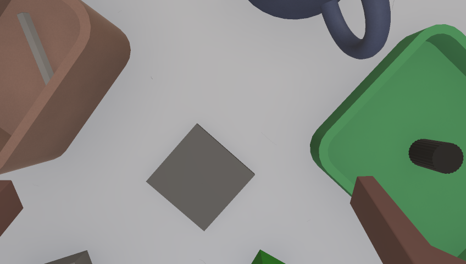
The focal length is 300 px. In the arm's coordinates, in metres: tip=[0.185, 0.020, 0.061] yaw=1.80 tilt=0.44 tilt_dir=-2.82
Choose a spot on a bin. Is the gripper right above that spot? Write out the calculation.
Bin: pixel (66, 86)
Going straight down, the gripper lands at: (211, 150)
Error right in the image ≈ -0.067 m
Error up in the image ≈ 0.037 m
Image right, in the arm's axes = (cos(yaw), sin(yaw)) = (cos(1.80), sin(1.80)) = (-0.227, 0.974)
Image up, in the arm's axes = (-sin(yaw), cos(yaw)) = (-0.974, -0.227)
Move = error right × image right + error up × image up = -0.067 × (-0.227, 0.974) + 0.037 × (-0.974, -0.227) = (-0.021, -0.074) m
New position = tip + move = (0.185, 0.020) + (-0.021, -0.074) = (0.164, -0.054) m
Length of the move = √((-0.021)² + (-0.074)²) = 0.077 m
Lined up (within 0.02 m)? 0.077 ≥ 0.02, so no
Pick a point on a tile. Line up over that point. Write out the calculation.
Tile: pixel (200, 177)
Going straight down, the gripper lands at: (211, 150)
Error right in the image ≈ -0.007 m
Error up in the image ≈ -0.018 m
Image right, in the arm's axes = (cos(yaw), sin(yaw)) = (cos(1.80), sin(1.80)) = (-0.227, 0.974)
Image up, in the arm's axes = (-sin(yaw), cos(yaw)) = (-0.974, -0.227)
Move = error right × image right + error up × image up = -0.007 × (-0.227, 0.974) + (-0.018) × (-0.974, -0.227) = (0.019, -0.003) m
New position = tip + move = (0.185, 0.020) + (0.019, -0.003) = (0.204, 0.017) m
Length of the move = √(0.019² + (-0.003)²) = 0.019 m
Lined up before moving (within 0.02 m)? 0.019 < 0.02, so yes
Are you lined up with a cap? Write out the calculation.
Cap: pixel (436, 155)
Going straight down, the gripper lands at: (211, 150)
Error right in the image ≈ 0.128 m
Error up in the image ≈ 0.000 m
Image right, in the arm's axes = (cos(yaw), sin(yaw)) = (cos(1.80), sin(1.80)) = (-0.227, 0.974)
Image up, in the arm's axes = (-sin(yaw), cos(yaw)) = (-0.974, -0.227)
Move = error right × image right + error up × image up = 0.128 × (-0.227, 0.974) + 0.000 × (-0.974, -0.227) = (-0.029, 0.125) m
New position = tip + move = (0.185, 0.020) + (-0.029, 0.125) = (0.156, 0.145) m
Length of the move = √((-0.029)² + 0.125²) = 0.128 m
Lined up (within 0.02 m)? 0.128 ≥ 0.02, so no
